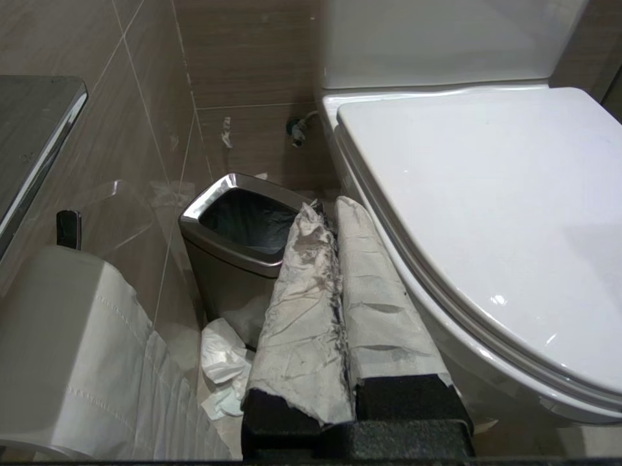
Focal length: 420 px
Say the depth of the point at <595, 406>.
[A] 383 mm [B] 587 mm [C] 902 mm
[A]
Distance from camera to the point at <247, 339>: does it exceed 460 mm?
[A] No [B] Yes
[B]
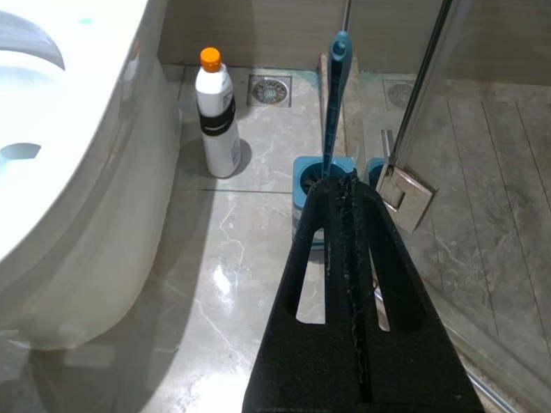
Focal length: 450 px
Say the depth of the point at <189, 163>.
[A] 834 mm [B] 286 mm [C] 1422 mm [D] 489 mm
[A]
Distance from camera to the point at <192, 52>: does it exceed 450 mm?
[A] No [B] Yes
[B]
